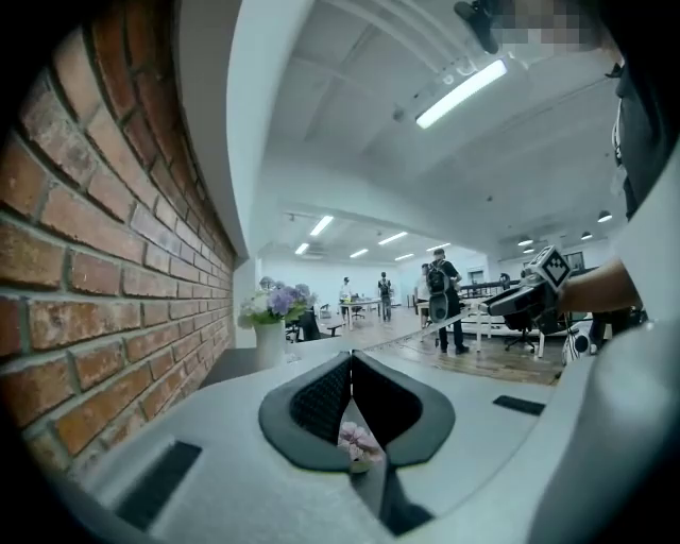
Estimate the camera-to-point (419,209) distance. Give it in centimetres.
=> 281 centimetres
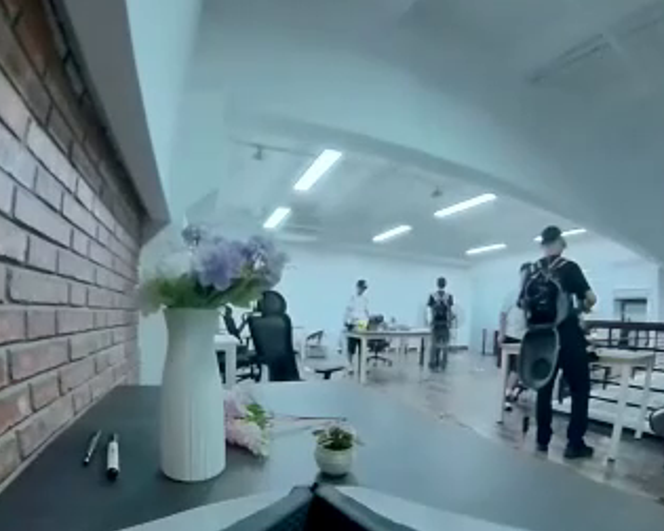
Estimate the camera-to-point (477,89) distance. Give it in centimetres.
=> 249 centimetres
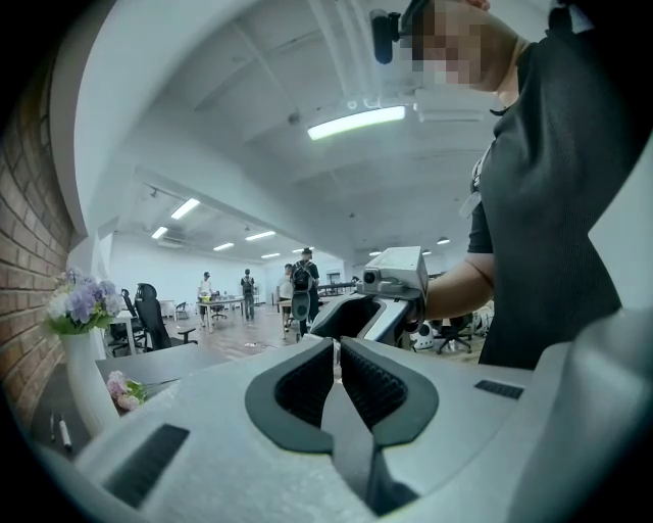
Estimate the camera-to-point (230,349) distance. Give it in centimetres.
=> 216 centimetres
